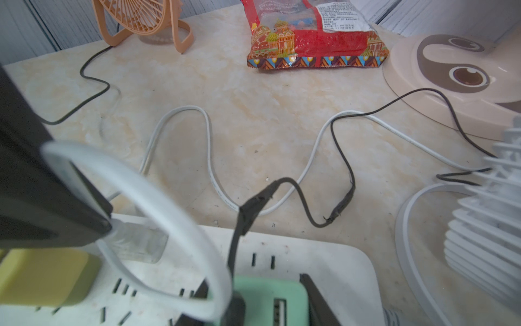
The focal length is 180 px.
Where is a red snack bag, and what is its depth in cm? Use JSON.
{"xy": [304, 33], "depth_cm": 25.3}
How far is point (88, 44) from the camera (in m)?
0.324
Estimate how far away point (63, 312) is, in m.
0.108
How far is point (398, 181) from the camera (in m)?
0.177
